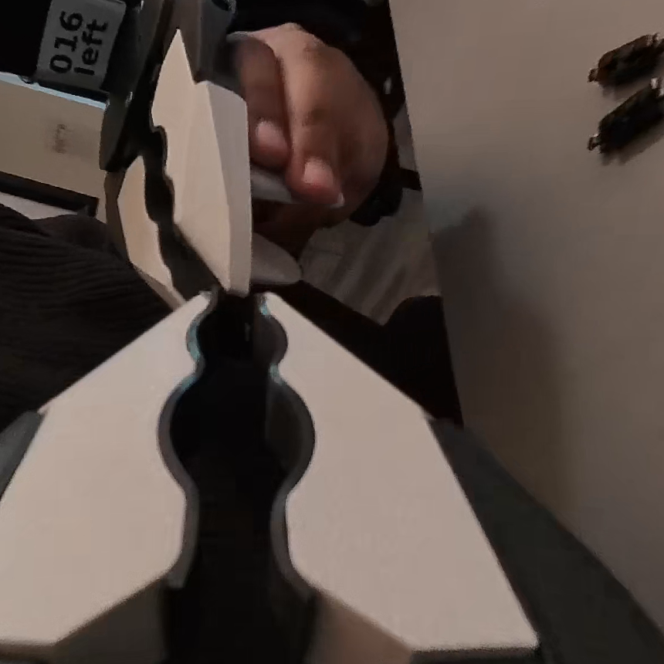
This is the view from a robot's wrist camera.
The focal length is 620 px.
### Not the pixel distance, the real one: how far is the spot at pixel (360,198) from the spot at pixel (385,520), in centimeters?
about 19.3 cm

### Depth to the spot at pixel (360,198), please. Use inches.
about 10.1 in

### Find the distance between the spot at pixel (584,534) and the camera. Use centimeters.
about 17.3 cm

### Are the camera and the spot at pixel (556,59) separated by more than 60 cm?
no

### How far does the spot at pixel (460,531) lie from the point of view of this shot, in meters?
about 0.079 m

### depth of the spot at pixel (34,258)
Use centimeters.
about 29.7 cm

